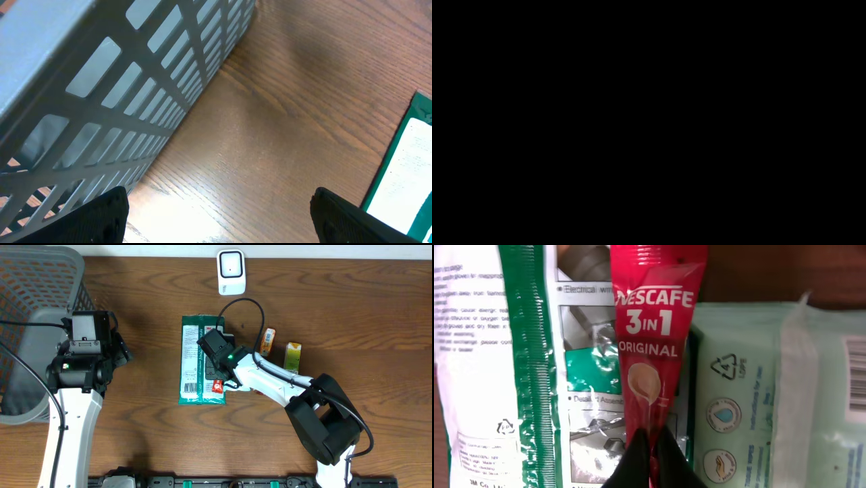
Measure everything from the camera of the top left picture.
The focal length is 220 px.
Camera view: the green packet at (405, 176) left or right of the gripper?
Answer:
right
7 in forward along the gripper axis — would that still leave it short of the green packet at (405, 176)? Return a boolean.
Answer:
False
